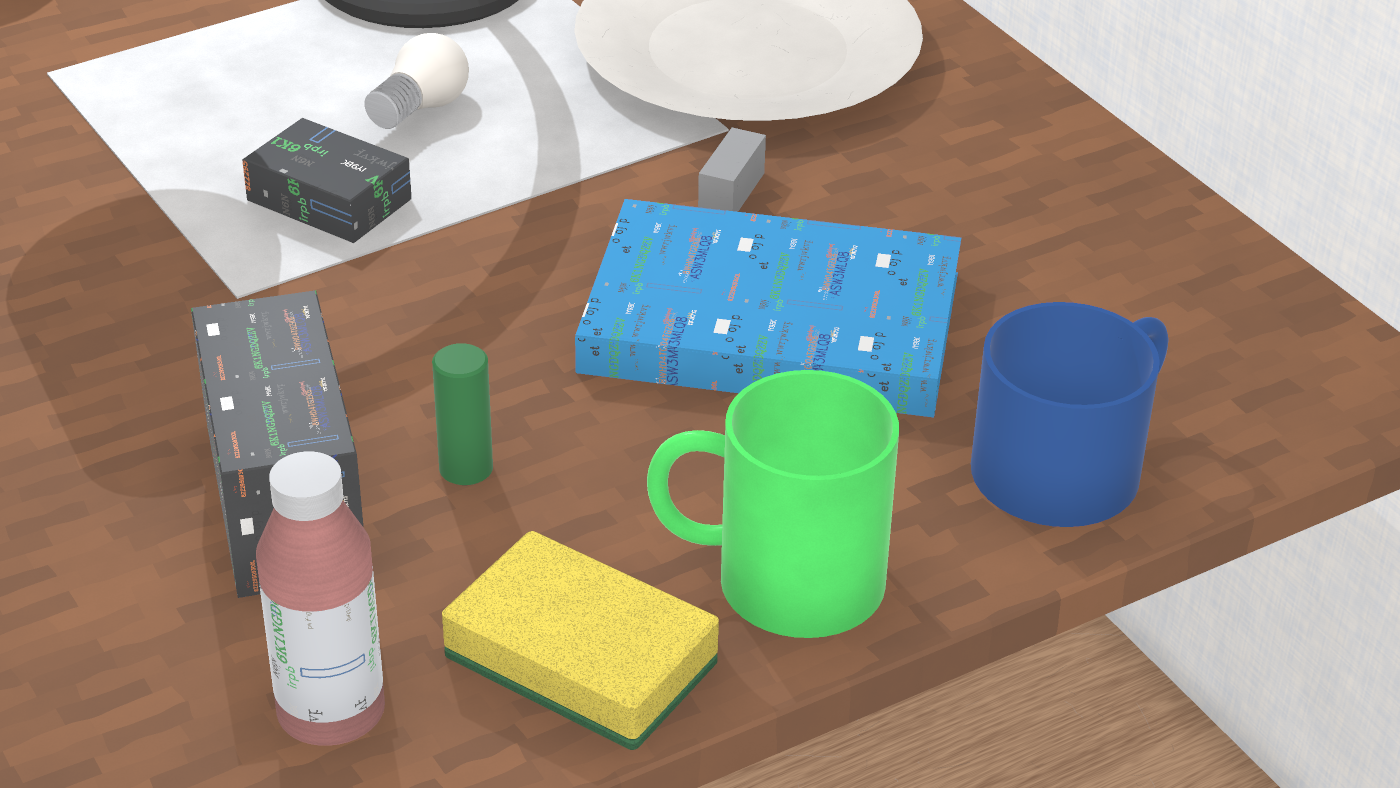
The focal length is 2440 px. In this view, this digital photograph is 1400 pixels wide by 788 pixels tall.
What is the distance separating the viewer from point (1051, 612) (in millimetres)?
1185

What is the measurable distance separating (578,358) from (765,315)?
0.10 m

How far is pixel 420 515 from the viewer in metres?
1.22

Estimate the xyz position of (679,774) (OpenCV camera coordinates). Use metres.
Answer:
(-0.009, 0.172, 1.104)

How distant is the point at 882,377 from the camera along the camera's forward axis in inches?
50.28

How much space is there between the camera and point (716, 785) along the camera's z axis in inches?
74.65

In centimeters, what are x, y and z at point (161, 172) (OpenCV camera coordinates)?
(-32.0, -13.2, 145.4)

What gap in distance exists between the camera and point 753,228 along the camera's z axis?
1377 mm

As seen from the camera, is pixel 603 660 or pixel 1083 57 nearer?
pixel 603 660

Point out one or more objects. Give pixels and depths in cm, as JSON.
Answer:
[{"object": "mug", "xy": [791, 522], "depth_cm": 111.3}, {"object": "book", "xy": [768, 302], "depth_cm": 132.3}]

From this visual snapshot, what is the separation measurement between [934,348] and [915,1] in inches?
16.34

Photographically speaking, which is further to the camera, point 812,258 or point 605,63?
point 605,63

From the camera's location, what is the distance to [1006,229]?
142.5 cm

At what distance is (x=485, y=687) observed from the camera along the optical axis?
44.38 inches

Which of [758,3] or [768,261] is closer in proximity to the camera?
[768,261]

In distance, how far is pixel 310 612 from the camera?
1046 mm

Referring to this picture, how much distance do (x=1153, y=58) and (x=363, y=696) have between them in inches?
35.66

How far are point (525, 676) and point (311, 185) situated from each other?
40.0cm
